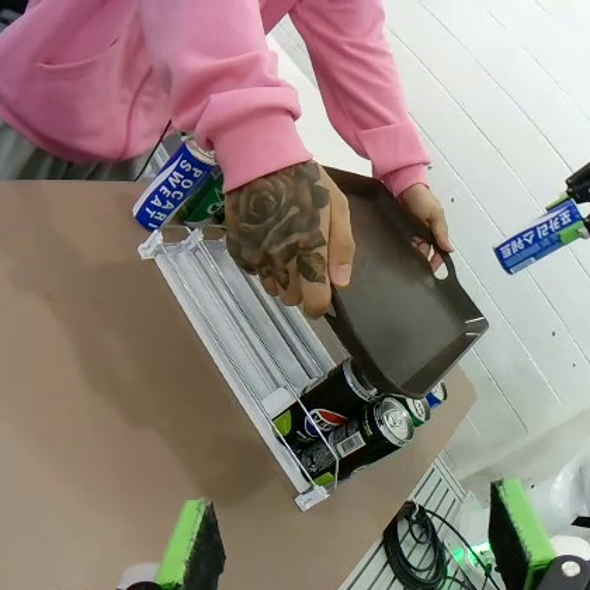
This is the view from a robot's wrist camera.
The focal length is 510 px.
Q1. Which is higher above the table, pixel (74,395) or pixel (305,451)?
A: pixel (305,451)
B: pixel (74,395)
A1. A

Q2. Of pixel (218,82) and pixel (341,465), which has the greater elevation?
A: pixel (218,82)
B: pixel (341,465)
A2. A

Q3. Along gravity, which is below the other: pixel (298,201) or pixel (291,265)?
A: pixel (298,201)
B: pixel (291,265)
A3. B

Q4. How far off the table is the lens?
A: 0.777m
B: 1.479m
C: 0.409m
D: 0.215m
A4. C

